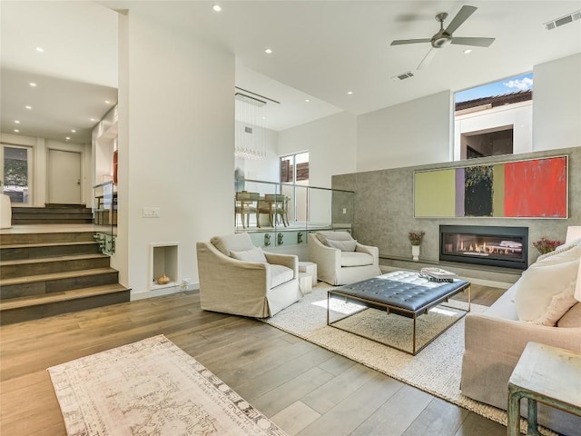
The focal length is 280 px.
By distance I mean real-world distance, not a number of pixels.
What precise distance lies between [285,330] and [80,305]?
2480 millimetres

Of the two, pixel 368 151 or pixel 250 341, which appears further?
pixel 368 151

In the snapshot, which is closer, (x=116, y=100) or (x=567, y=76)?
(x=567, y=76)

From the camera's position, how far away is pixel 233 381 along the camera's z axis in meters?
1.91

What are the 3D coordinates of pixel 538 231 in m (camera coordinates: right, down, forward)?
(4.10, 0.22, 4.55)

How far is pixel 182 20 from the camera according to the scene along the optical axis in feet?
12.4

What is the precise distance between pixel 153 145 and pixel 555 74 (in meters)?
6.52

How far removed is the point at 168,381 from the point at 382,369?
5.06ft

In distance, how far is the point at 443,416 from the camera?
62.4 inches

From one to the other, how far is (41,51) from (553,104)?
8673mm

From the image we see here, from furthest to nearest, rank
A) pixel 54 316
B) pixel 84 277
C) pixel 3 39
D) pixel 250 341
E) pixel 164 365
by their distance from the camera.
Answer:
pixel 3 39 → pixel 84 277 → pixel 54 316 → pixel 250 341 → pixel 164 365

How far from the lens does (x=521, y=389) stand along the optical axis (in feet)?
3.50

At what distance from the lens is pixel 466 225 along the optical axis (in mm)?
5375

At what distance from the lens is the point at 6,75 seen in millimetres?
5438

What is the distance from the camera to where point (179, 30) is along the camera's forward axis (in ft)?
13.1

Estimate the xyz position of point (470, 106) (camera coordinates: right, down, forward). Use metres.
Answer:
(3.72, -2.30, 5.70)

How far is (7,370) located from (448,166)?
21.8ft

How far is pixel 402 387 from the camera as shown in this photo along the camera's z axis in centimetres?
187

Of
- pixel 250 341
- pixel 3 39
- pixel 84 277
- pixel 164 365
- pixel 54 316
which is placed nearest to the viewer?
pixel 164 365

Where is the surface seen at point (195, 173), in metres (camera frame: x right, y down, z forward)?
(-1.46, -0.68, 4.25)

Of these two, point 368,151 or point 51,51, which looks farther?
point 368,151

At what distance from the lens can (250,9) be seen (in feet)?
11.7

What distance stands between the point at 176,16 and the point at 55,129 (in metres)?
7.56
